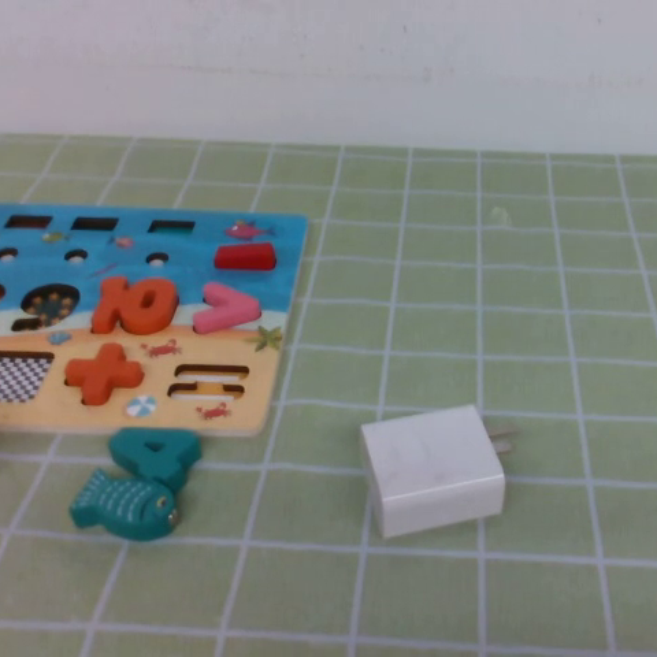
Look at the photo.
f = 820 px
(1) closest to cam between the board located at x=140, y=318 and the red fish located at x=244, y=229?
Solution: The board is the nearer one.
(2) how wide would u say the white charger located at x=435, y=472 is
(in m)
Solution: I'd put it at 0.056 m.
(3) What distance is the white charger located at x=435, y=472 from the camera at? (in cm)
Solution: Estimated at 34.7 cm.
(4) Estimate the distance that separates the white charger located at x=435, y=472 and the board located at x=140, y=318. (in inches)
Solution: 6.9 in
